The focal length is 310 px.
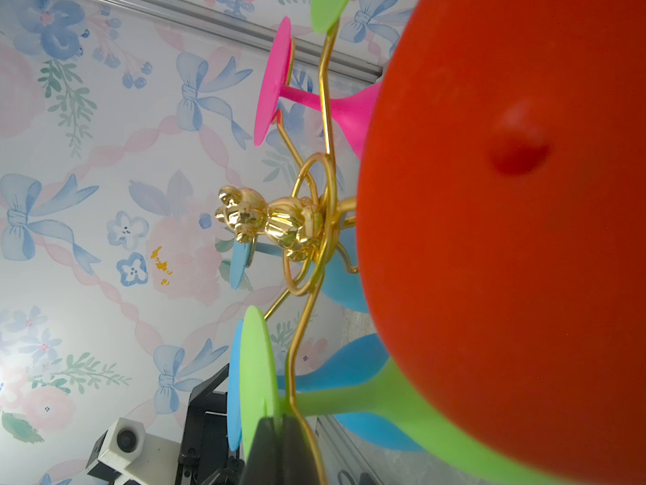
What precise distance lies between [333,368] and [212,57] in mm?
647

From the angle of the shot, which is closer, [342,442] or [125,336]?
[125,336]

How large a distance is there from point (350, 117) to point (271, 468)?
0.21 meters

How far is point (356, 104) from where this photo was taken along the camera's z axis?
0.758 ft

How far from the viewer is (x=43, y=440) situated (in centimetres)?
51.5

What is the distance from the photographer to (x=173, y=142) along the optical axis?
60.1 cm

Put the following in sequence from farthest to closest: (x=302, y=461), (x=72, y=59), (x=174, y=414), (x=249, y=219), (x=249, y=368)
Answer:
(x=174, y=414), (x=72, y=59), (x=249, y=219), (x=249, y=368), (x=302, y=461)

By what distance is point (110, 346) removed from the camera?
0.55 m

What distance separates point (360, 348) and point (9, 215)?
638 mm

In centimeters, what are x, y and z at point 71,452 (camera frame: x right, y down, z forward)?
(-49.8, 39.0, 53.7)

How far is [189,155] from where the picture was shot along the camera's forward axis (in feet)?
2.01

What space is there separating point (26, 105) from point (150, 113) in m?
0.20

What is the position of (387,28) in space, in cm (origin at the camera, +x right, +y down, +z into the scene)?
(11.3, -37.1, 62.3)

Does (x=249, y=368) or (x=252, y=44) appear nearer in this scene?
(x=249, y=368)

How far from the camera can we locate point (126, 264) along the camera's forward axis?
0.56 m

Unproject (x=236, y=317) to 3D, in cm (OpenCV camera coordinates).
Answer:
(-19.3, 15.6, 65.9)

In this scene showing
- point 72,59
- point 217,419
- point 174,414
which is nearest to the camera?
point 217,419

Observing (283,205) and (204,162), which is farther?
(204,162)

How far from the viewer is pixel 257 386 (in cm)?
10.4

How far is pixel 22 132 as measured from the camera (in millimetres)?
489

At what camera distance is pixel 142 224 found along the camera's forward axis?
0.57 meters

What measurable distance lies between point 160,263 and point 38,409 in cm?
34.0

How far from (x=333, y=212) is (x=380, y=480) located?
0.55 m
